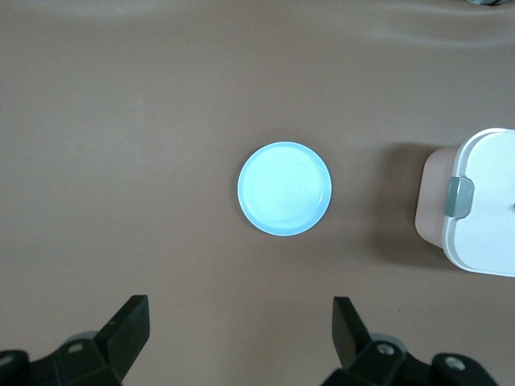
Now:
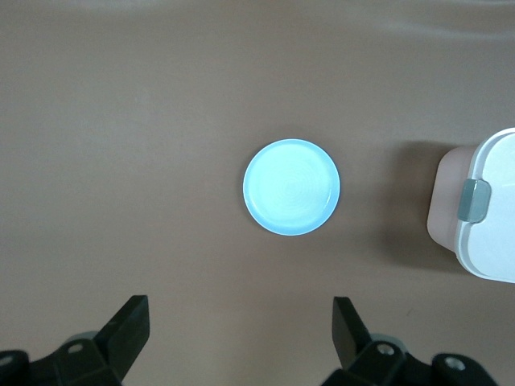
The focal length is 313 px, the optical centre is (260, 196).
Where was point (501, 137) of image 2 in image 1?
[481, 137]
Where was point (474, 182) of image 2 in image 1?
[458, 179]
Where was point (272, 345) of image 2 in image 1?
[268, 345]
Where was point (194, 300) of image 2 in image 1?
[190, 302]
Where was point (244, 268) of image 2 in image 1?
[239, 270]
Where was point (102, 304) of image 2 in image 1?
[97, 309]
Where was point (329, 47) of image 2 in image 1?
[318, 53]
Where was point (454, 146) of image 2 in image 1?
[438, 147]
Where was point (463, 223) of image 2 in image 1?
[449, 219]
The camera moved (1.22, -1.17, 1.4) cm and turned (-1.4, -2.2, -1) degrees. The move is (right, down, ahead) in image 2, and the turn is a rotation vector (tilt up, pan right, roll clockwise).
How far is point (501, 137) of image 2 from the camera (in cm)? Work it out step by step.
Same point in image 1: (481, 137)
Lens distortion: small
With the camera's turn undone = (481, 137) rotated by (1.4, 2.2, 1) degrees = (502, 131)
Parallax in y = 131 − 137 = -6 px, too small to triangulate
Depth by eye ≈ 46.4 cm
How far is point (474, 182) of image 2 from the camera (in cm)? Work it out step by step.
Same point in image 1: (458, 179)
Lens distortion: small
With the camera's turn undone = (458, 179) rotated by (1.4, 2.2, 1) degrees = (476, 174)
Parallax in y = 174 − 182 = -8 px, too small to triangulate
Depth by eye ≈ 46.6 cm
